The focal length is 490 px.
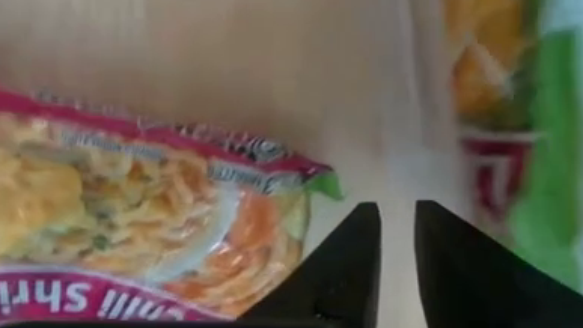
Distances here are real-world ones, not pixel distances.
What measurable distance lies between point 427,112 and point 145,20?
10.4 cm

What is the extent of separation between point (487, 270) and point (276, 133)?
11.5cm

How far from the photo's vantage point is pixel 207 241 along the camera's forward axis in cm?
15.0

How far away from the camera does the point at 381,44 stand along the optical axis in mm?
172

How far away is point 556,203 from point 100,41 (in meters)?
0.141

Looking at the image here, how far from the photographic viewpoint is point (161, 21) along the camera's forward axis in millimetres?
160

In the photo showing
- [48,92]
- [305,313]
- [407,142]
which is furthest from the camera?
[407,142]

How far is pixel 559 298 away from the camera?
6.0cm

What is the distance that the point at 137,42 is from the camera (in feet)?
0.526

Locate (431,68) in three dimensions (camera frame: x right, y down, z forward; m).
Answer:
(0.053, -0.036, 0.177)

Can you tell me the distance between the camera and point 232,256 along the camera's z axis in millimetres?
154

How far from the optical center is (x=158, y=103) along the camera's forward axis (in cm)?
16.7

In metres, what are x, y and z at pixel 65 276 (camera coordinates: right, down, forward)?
(-0.062, 0.031, 0.145)

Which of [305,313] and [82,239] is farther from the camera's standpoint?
[82,239]

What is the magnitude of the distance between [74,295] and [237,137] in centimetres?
6.5

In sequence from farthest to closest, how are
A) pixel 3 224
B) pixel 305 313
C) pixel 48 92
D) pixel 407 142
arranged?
pixel 407 142 > pixel 48 92 > pixel 3 224 > pixel 305 313

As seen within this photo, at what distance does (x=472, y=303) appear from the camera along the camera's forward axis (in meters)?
0.068

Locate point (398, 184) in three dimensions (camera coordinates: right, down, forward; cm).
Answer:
(4.2, 0.8, 18.9)

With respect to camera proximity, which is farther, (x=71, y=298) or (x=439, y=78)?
(x=439, y=78)

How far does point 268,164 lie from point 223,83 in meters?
0.035

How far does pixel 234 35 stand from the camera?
164 mm

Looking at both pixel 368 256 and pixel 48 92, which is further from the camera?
pixel 48 92

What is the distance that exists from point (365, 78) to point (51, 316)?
0.123 metres
